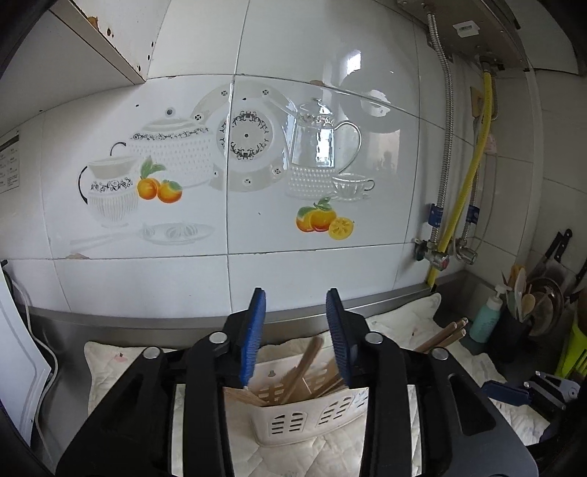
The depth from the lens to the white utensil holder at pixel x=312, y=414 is 0.199 m.
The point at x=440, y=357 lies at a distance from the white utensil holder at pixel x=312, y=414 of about 0.211 m.
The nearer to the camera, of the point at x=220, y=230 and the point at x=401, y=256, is the point at x=220, y=230.
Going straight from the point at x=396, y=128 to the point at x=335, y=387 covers 0.390 m.
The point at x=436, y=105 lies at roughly 0.342 m from the camera.
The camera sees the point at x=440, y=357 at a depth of 0.062 m.
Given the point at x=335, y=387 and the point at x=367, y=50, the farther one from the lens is the point at x=367, y=50.
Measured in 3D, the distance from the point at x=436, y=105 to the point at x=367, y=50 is 0.191 m.
